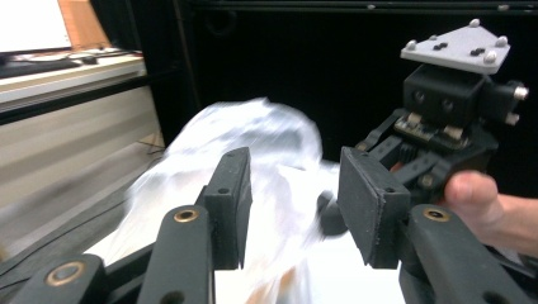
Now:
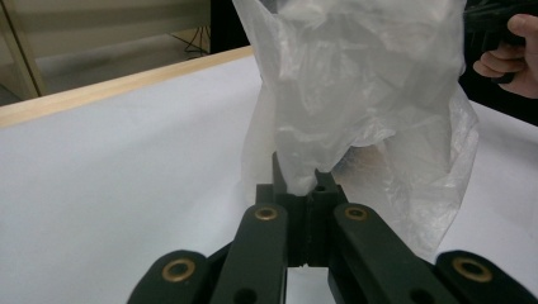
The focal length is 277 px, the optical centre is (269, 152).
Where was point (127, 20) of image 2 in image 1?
[81, 149]
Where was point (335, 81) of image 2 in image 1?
out of view
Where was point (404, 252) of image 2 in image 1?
on the gripper
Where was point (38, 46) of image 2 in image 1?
out of view
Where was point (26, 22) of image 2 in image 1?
out of view
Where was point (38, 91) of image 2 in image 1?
out of view
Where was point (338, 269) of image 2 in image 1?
on the gripper
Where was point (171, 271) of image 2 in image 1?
on the gripper
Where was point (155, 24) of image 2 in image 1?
[111, 143]
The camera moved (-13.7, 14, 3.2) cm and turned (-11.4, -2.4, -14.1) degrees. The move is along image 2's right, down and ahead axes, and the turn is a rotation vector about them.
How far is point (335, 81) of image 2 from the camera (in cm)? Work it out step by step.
In image 1: out of view, so can't triangulate
Estimated depth ≈ 9.7 cm
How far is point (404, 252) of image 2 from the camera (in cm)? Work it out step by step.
In image 1: it moves with the camera, so can't triangulate
Estimated depth ≈ 5.7 cm
